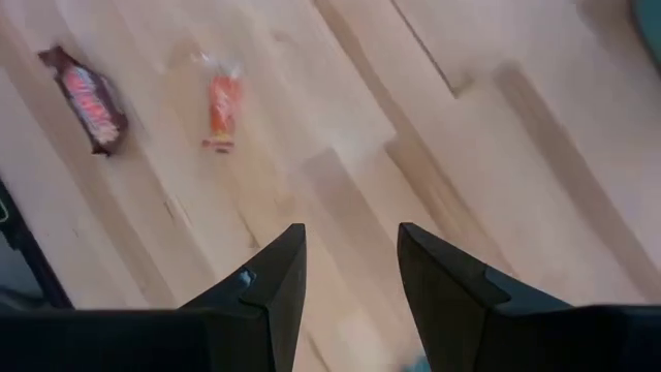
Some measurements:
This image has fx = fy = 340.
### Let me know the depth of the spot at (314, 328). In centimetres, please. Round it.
25

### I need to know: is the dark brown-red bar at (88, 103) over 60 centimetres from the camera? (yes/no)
no

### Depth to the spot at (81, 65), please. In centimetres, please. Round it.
26

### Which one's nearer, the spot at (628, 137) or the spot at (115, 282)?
spot at (628, 137)

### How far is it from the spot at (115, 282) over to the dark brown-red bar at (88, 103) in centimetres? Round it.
15

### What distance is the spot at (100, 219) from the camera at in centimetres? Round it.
29

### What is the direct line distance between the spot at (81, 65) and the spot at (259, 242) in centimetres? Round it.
19

